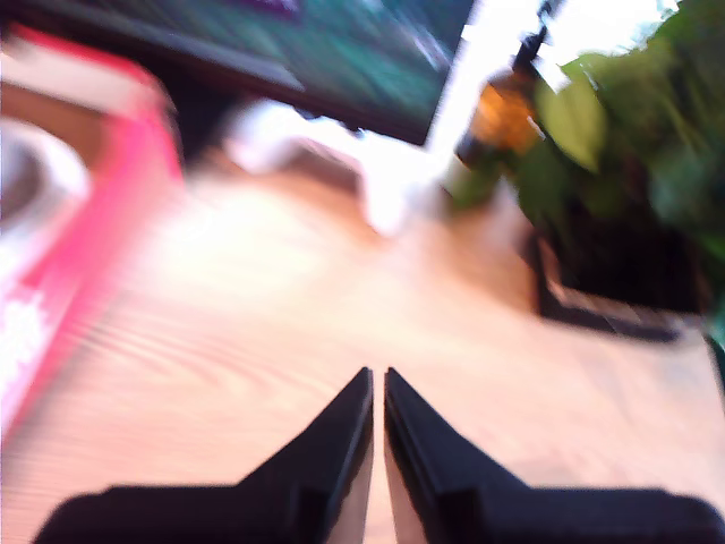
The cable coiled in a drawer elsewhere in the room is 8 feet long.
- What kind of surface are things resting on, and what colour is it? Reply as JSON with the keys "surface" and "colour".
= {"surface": "wood-grain tabletop", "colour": "light brown"}
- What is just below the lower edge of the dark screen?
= A white stand-like object
- Is the point at (119,183) in excess of 53 cm from the lens? Yes or no?
= no
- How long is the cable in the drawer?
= The cable in the drawer is 8 feet long.
- The spot at (118,185) — depth? Give it in cm. Leave out the unit.
= 31.9
- Distance from camera: which is greater, the spot at (378,256) or the spot at (517,444)?
= spot at (378,256)
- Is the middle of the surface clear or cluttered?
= The middle of the surface is clear.
